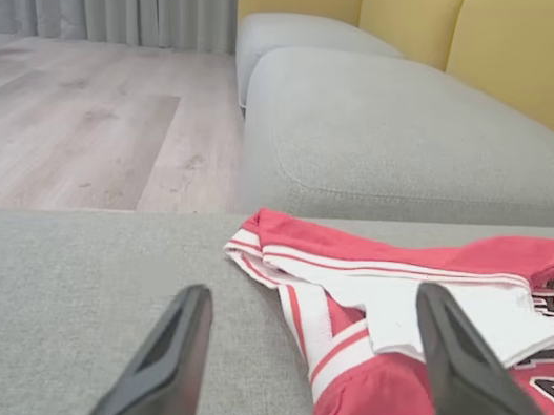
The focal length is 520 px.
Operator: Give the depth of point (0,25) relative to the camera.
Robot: 3.380 metres
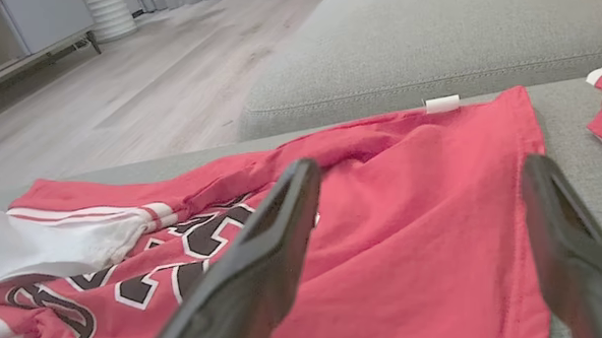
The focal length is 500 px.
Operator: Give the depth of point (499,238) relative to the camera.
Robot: 0.227 metres
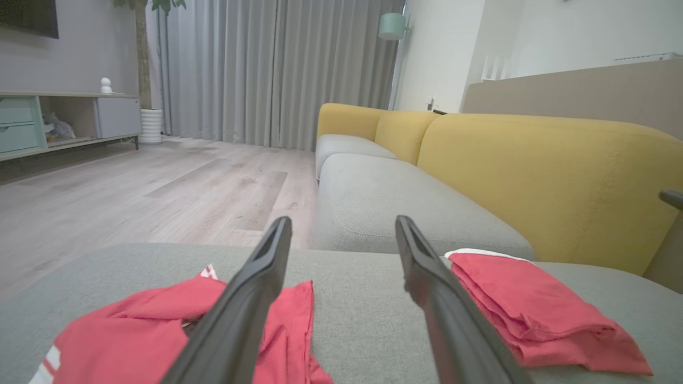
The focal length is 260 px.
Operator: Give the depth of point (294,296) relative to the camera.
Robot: 0.299 metres
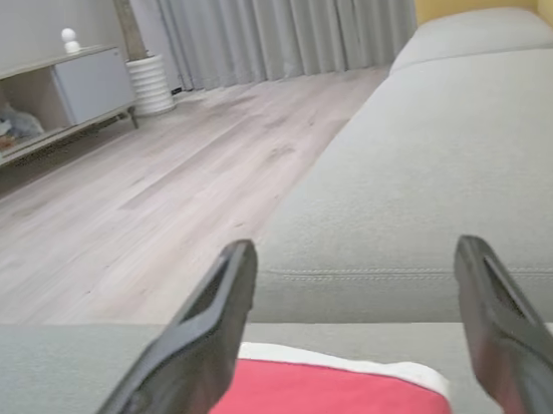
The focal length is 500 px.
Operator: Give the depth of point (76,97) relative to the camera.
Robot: 2.699 metres
